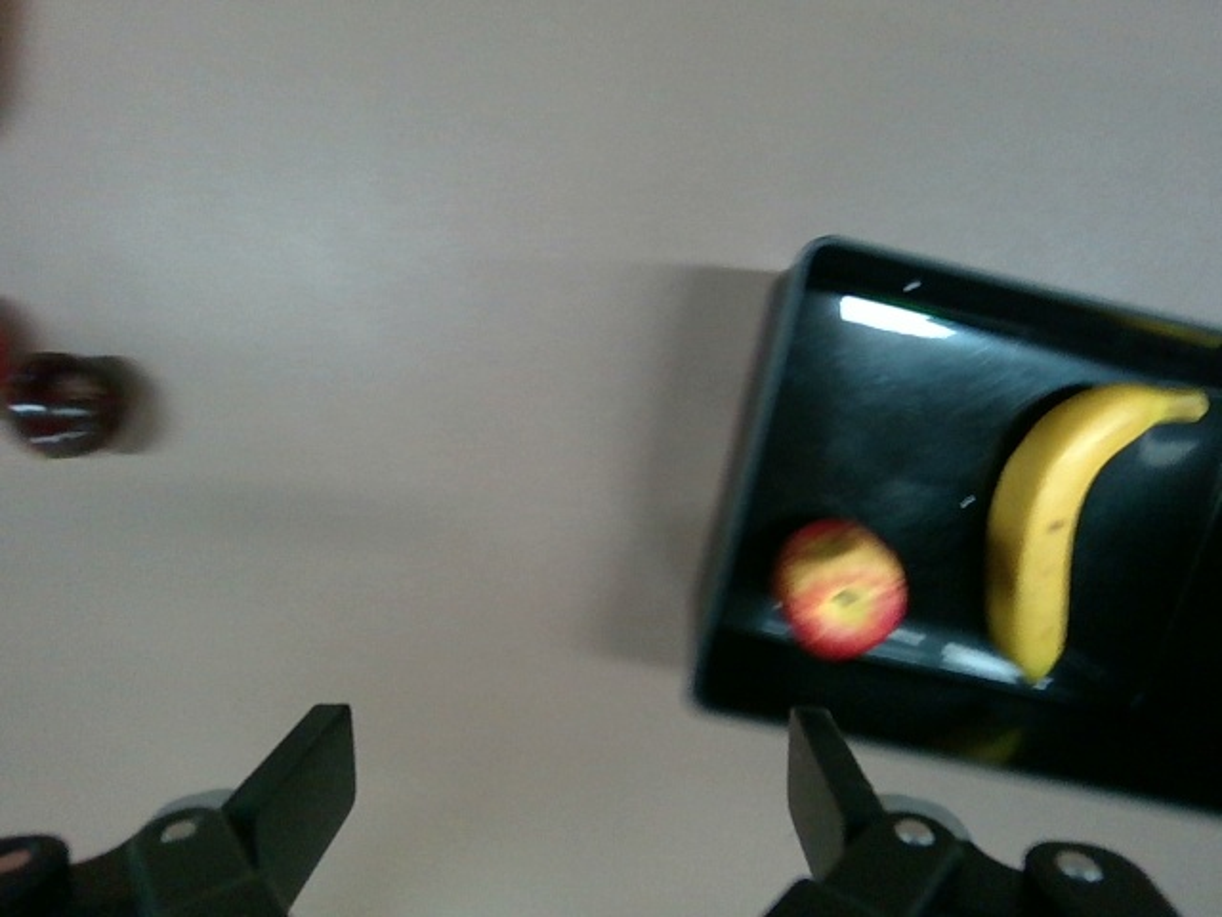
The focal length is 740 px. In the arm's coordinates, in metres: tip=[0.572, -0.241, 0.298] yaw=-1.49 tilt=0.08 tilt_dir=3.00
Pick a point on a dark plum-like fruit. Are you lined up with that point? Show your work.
Dark plum-like fruit: pixel (62, 402)
Where the gripper would land: (609, 486)
Gap right in the picture: about -0.300 m
Gap up in the picture: about 0.062 m
Picture right, in the arm's axes = (cos(yaw), sin(yaw)) = (cos(-1.49), sin(-1.49)) = (0.081, -0.997)
Picture up, in the arm's axes = (-sin(yaw), cos(yaw)) = (0.997, 0.081)
Move = gap right * picture right + gap up * picture up = -0.300 * (0.081, -0.997) + 0.062 * (0.997, 0.081) = (0.038, 0.304) m
Target = tip + move = (0.572, -0.241) + (0.038, 0.304) = (0.610, 0.063) m
Length of the move = sqrt(0.038^2 + 0.304^2) = 0.306 m
Lined up (within 0.02 m)? 0.306 >= 0.02, so no
